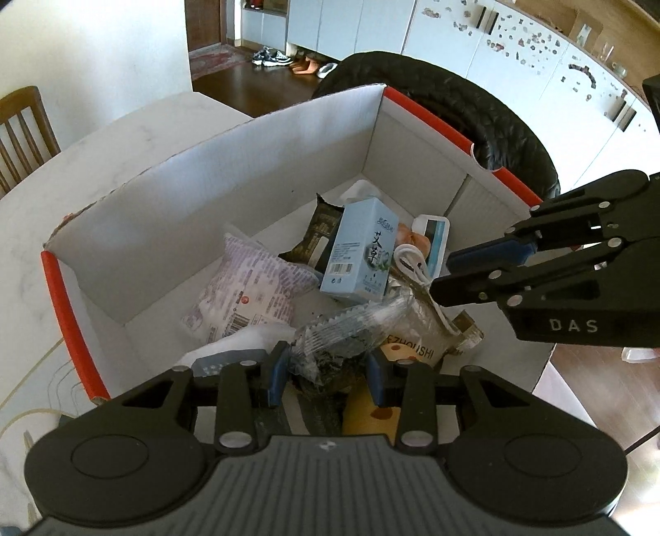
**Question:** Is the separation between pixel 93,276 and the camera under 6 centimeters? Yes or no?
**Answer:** No

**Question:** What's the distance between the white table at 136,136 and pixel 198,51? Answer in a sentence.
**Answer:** That's roughly 276.2 centimeters.

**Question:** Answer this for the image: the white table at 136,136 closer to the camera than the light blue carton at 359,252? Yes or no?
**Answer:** No

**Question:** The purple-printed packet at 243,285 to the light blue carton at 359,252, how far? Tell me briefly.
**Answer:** Around 7.4 centimeters, point to point.

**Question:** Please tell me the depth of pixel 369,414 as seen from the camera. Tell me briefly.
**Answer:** Depth: 14.4 centimeters.

